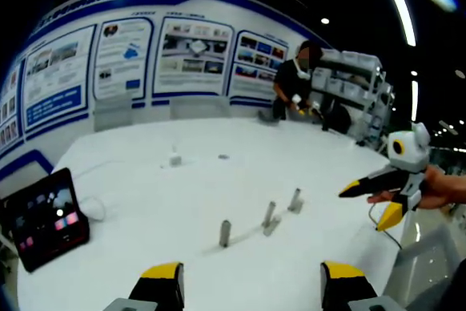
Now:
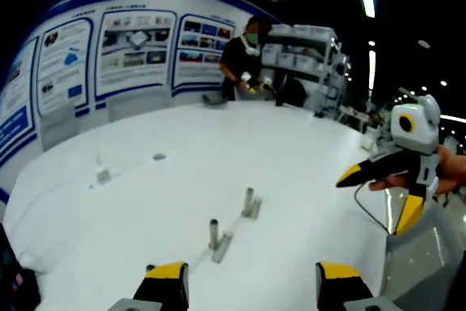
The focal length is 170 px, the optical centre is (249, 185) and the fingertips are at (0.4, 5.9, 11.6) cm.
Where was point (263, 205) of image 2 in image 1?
[304, 206]
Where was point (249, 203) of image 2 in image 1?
[295, 201]
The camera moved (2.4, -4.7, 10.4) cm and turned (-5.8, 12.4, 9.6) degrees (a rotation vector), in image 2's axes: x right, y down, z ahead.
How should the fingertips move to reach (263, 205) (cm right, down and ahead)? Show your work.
Same point in image 1: (304, 206)
Lens distortion: small
Without the rotation = (304, 206) rotated by (5.8, -12.4, -9.6) degrees = (267, 182)
Disparity in y = 182 − 205 = -23 px
Pixels from centre = 182 − 185 = -3 px
Depth = (focal length × move down − pixels from centre × move ahead) ÷ disparity = (170 × (-4.7) − (-3) × 10.4) ÷ (-23) = (-799 − (-31.2)) ÷ (-23) = -767.8 ÷ (-23) = 33.4 cm
Right of the camera = (x − centre x) × depth ÷ focal length = (263 − 249) × 33.4 ÷ 170 = 2.8 cm
Down from the camera = (y − centre y) × depth ÷ focal length = (205 − 185) × 33.4 ÷ 170 = 3.9 cm
Offset = (right, down, depth) − fingertips = (2.8, 3.9, 33.4) − (0.4, 5.9, 11.6) = (2.4, -2.0, 21.8) cm
Between the fingers? no
